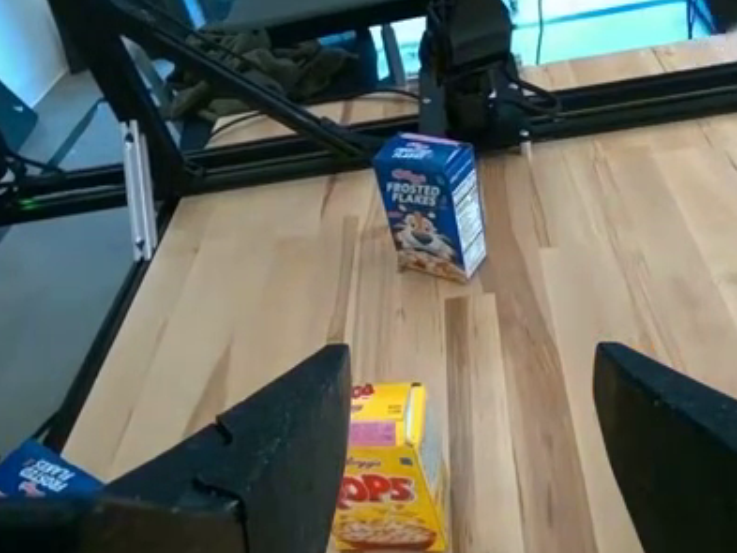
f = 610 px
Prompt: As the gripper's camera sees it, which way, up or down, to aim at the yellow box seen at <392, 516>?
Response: down

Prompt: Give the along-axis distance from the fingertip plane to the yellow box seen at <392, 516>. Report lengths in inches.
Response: 7.2

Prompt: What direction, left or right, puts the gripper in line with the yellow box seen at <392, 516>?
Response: left

